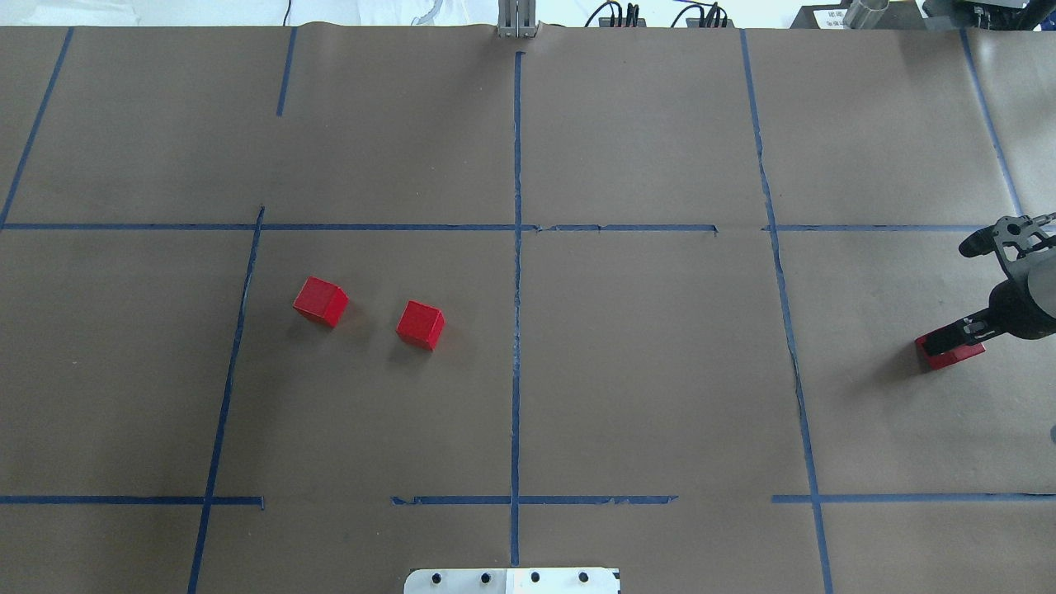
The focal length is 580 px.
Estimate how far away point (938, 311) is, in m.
0.854
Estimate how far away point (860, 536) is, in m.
0.743
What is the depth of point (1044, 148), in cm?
95.0
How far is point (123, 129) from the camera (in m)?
0.950
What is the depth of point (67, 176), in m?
0.924
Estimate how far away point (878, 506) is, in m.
0.761
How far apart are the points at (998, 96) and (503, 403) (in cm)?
99.7
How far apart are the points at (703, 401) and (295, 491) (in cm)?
56.3
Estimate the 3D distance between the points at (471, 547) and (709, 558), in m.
0.303
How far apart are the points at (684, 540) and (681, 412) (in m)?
0.165
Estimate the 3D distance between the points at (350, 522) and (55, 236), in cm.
64.5
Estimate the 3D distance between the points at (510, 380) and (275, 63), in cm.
69.2
